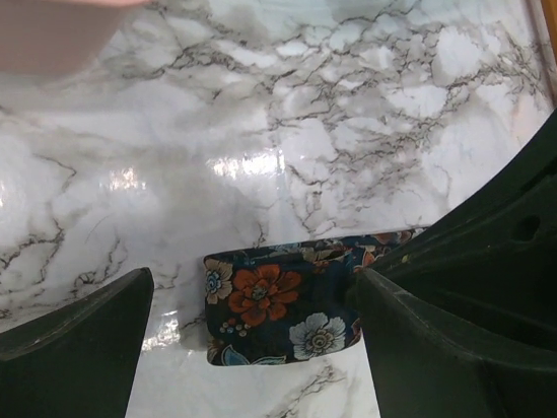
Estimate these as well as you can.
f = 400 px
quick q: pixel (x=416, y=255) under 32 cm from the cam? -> Yep
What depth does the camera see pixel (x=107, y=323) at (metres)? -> Around 0.107 m
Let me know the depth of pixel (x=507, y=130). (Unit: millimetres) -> Around 393 mm
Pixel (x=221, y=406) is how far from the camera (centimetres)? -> Around 20.6 cm
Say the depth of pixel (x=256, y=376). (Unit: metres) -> Around 0.219 m
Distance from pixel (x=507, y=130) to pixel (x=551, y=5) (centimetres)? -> Around 13.6 cm
